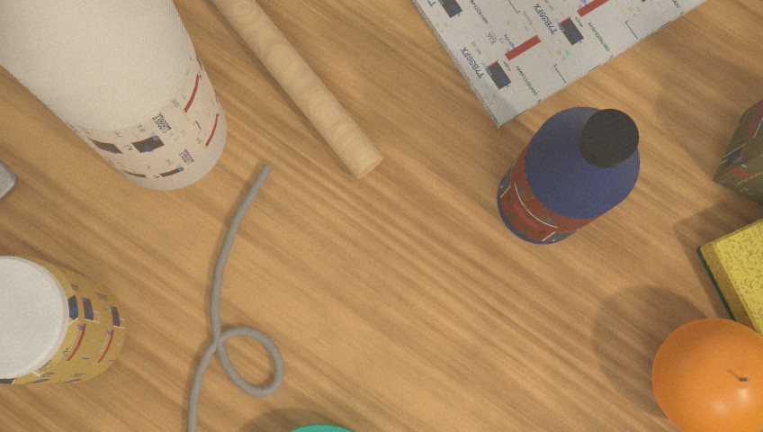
| depth of the spot at column 738, row 310 | 612 millimetres |
| farthest of the spot at column 380, row 416 and the bottle near column 570, row 174 | The spot at column 380, row 416 |
| deeper object, the spot at column 592, row 211 vs the spot at column 345, row 352 | The spot at column 345, row 352 |
| direct distance the bottle near column 570, row 174–the spot at column 738, row 310 | 203 millimetres |
| depth to the spot at column 498, row 38 | 651 millimetres |
| the spot at column 435, row 389 depth estimate | 612 millimetres |
| the spot at column 535, row 83 observed depth | 646 millimetres |
